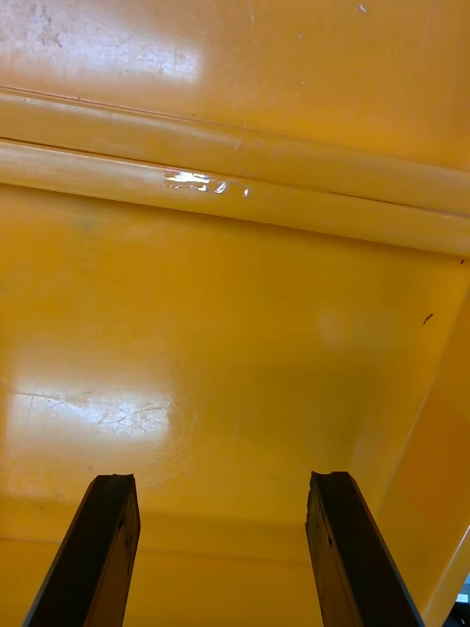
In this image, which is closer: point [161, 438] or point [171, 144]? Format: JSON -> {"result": "point [171, 144]"}
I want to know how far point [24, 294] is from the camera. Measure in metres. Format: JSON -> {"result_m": 0.221}
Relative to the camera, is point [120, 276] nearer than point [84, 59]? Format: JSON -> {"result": false}
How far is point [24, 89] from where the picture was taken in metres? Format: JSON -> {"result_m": 0.185}
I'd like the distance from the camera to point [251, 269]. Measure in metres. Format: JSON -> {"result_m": 0.219}
